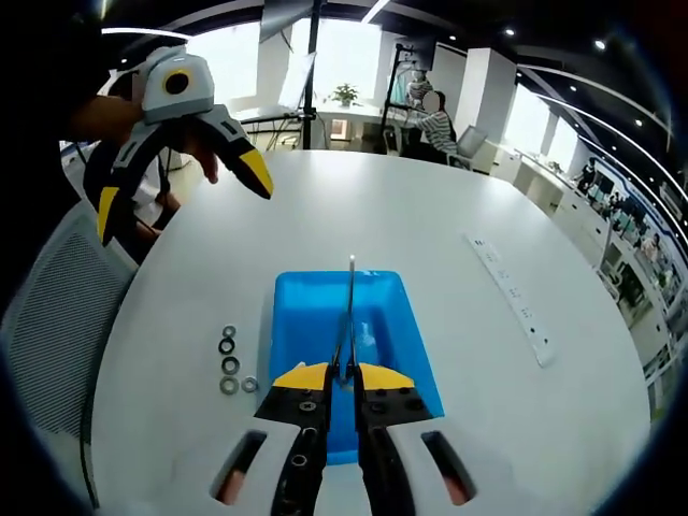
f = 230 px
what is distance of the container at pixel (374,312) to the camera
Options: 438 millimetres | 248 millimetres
248 millimetres
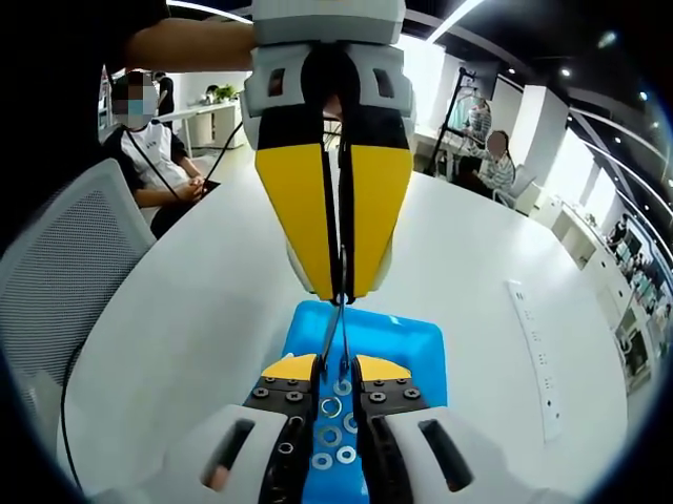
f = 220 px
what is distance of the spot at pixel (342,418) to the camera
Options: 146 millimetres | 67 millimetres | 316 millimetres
146 millimetres
